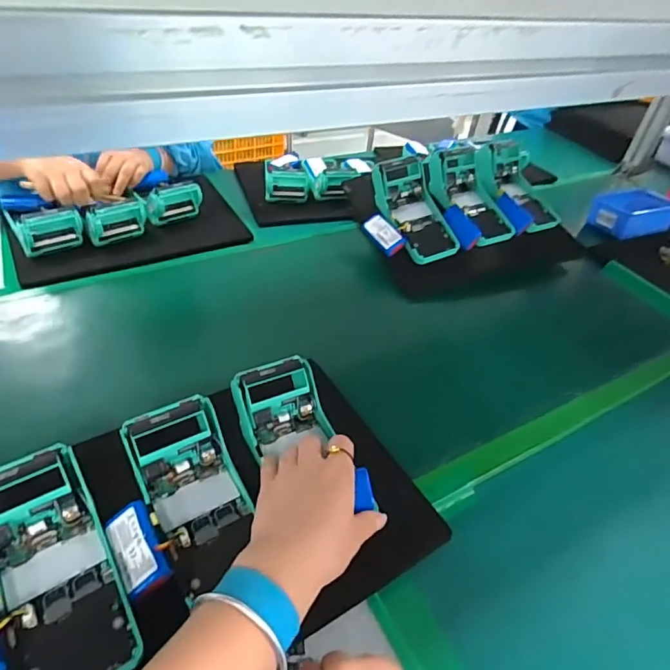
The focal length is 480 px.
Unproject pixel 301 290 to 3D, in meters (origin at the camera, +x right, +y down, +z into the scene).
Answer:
(-0.055, -0.073, 0.792)

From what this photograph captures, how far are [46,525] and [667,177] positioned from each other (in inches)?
54.66

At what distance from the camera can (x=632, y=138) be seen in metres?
1.121

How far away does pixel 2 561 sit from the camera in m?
0.358

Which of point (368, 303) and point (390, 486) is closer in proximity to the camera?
point (390, 486)

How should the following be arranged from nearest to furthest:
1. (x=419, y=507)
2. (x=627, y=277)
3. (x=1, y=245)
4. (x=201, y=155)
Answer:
(x=419, y=507) < (x=1, y=245) < (x=627, y=277) < (x=201, y=155)

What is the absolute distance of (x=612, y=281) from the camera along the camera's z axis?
2.641ft

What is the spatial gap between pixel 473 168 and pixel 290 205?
1.088 ft

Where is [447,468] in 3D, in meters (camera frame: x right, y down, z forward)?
(0.113, 0.133, 0.478)

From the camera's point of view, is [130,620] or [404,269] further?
[404,269]

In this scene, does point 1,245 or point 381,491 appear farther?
point 1,245

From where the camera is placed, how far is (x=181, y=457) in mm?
415

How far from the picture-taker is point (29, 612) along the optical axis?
0.328 meters

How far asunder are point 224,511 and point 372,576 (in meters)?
0.136

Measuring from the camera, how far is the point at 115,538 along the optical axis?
0.374 meters

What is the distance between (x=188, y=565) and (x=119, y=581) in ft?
0.160

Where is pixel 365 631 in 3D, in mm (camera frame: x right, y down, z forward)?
(24, 233, 376)

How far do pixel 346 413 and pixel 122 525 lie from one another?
0.227 m

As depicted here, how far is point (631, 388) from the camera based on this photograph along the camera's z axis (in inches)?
23.81

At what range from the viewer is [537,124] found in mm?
1495

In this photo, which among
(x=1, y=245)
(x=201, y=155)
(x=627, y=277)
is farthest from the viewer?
(x=201, y=155)

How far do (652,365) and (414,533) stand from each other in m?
0.431

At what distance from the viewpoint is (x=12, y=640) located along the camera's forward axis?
0.319 meters
